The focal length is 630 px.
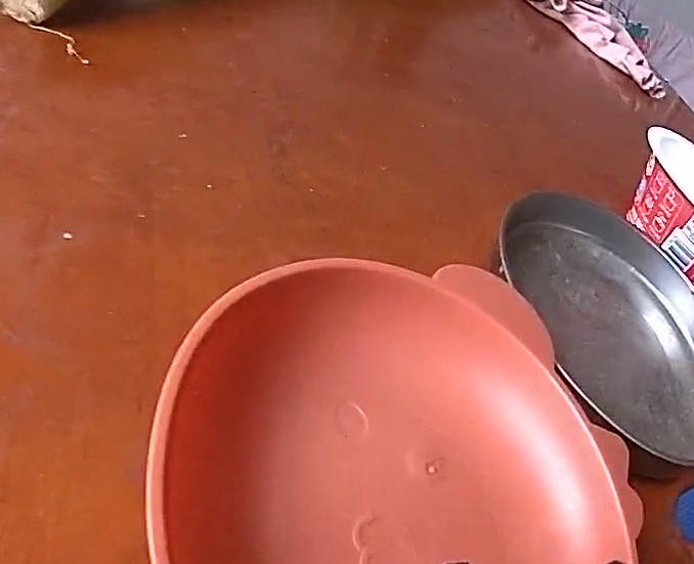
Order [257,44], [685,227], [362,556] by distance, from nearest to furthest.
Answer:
1. [362,556]
2. [685,227]
3. [257,44]

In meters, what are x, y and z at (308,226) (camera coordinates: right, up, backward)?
(-0.014, 0.021, -0.236)

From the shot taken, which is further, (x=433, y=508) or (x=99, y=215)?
(x=99, y=215)

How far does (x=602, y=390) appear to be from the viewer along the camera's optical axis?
236mm

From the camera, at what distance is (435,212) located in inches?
10.73

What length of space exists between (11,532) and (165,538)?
0.150 feet

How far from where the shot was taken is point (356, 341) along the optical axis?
183 mm

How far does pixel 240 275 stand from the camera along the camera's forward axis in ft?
0.678

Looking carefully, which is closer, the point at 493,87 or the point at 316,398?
the point at 316,398

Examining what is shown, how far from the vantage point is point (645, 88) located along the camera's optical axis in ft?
1.877

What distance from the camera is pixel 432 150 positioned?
31.0 cm

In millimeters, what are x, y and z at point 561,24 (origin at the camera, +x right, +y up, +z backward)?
(250, 287, -630)

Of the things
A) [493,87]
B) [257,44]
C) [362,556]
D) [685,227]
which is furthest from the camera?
[493,87]

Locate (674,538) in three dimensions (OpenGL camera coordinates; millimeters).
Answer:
(132, -88, -204)

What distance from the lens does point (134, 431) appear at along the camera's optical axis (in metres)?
0.155

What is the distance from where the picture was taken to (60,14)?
298 millimetres

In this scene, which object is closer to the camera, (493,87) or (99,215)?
(99,215)

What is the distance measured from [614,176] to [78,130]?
324 millimetres

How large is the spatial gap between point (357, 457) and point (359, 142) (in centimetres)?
16.5

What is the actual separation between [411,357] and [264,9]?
27.3 cm

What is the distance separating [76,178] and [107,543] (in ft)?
0.449

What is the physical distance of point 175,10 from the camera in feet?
1.095
